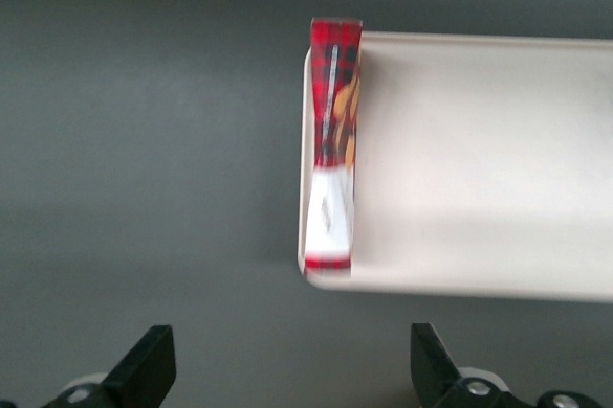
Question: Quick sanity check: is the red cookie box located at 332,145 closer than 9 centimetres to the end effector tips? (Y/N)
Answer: N.

